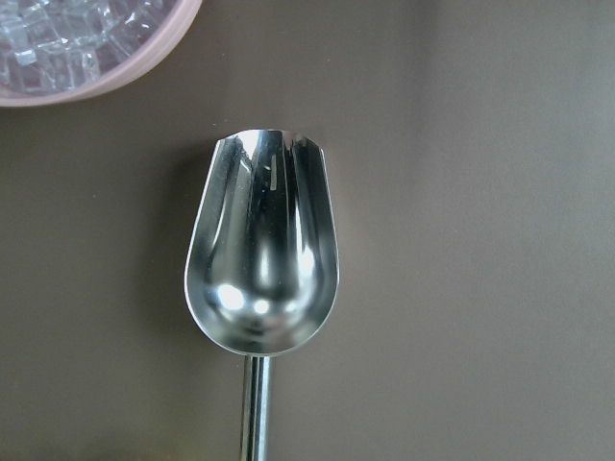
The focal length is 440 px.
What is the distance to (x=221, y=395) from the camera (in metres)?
0.334

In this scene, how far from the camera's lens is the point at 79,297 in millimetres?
325

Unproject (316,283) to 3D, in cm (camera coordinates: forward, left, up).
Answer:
(29.0, -0.5, -3.6)

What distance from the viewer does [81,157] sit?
1.026 ft

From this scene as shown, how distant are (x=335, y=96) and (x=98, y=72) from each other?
14.8 centimetres

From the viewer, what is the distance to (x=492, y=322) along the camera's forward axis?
32.4 centimetres

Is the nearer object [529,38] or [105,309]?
[529,38]

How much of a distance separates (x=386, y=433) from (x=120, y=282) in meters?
0.228

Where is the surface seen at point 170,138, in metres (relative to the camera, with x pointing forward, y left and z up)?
(0.310, 0.096, 0.063)

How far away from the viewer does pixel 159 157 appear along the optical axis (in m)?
0.312

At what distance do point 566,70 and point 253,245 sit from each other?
0.244 m

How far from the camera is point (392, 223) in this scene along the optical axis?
0.316m

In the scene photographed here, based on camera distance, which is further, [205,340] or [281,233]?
[205,340]

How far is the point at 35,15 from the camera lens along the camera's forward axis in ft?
0.786

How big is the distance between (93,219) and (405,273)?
0.227 metres

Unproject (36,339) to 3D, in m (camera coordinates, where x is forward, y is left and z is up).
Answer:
(0.330, 0.203, -0.082)

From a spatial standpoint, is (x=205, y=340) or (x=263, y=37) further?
(x=205, y=340)

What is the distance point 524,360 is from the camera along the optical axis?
0.328 metres

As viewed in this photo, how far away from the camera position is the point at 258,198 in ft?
0.982

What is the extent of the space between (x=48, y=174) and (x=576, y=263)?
38.1 centimetres

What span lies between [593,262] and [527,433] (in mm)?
137
